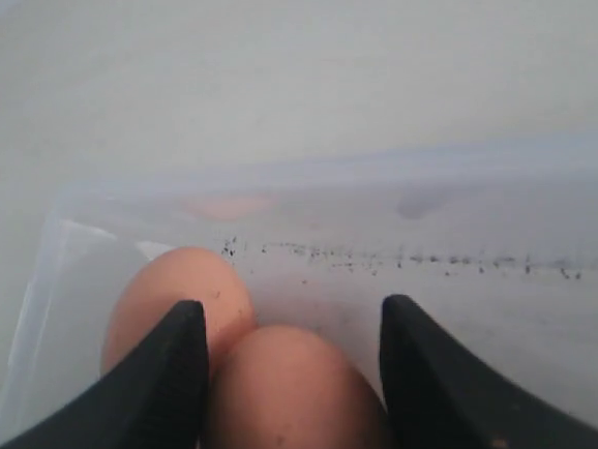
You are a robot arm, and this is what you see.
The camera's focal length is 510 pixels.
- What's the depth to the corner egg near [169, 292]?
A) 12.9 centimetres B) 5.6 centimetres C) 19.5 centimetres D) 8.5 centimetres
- A) 12.9 centimetres
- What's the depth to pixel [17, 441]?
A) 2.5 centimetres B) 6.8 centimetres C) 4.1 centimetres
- B) 6.8 centimetres
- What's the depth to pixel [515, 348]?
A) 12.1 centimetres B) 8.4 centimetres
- A) 12.1 centimetres
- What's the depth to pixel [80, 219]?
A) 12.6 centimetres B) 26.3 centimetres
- B) 26.3 centimetres
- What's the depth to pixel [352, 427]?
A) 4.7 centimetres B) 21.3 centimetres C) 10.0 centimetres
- C) 10.0 centimetres
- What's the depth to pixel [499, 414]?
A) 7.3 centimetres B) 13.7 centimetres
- A) 7.3 centimetres
